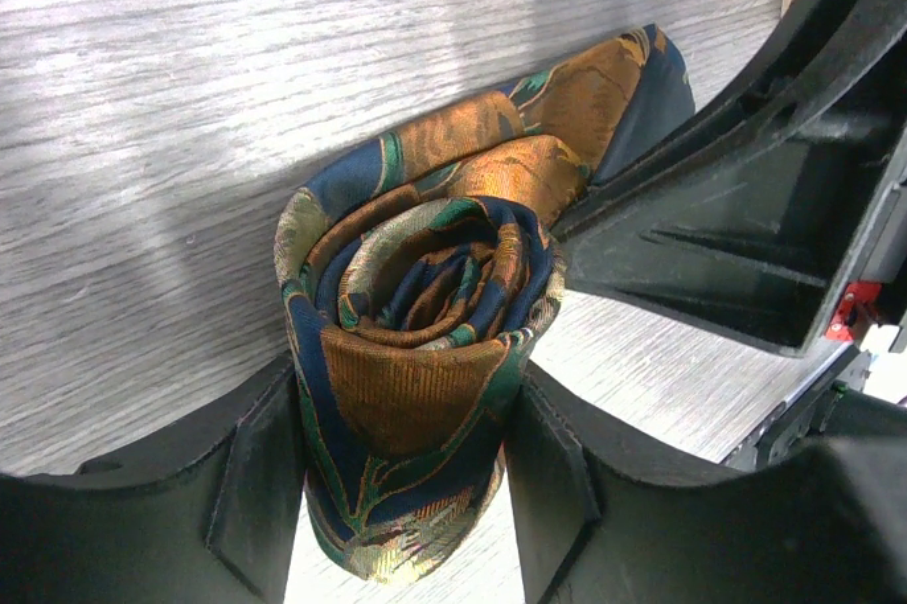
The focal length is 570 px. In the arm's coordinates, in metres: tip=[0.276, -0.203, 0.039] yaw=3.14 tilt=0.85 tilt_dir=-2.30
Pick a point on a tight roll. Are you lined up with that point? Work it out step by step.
Tight roll: at (422, 302)
Where the gripper would land if it went straight down: (350, 331)
Offset right in the image ≈ -0.009 m, ignoring height (the point only appears right of the landing spot because of the viewpoint)
Offset up in the image ≈ 0.022 m
Image right, in the arm's axes = (cos(yaw), sin(yaw)) = (cos(3.14), sin(3.14)) = (-1.000, 0.002)
Image up, in the arm's axes = (-sin(yaw), cos(yaw)) = (-0.002, -1.000)
Move = offset right × image right + offset up × image up = -0.009 × (-1.000, 0.002) + 0.022 × (-0.002, -1.000) = (0.009, -0.022) m
Goal = tip + move = (0.276, -0.203) + (0.009, -0.022) = (0.285, -0.225) m
Distance to move = √(0.009² + (-0.022)²) = 0.024 m
Lined up (within 0.02 m)? 0.024 ≥ 0.02, so no
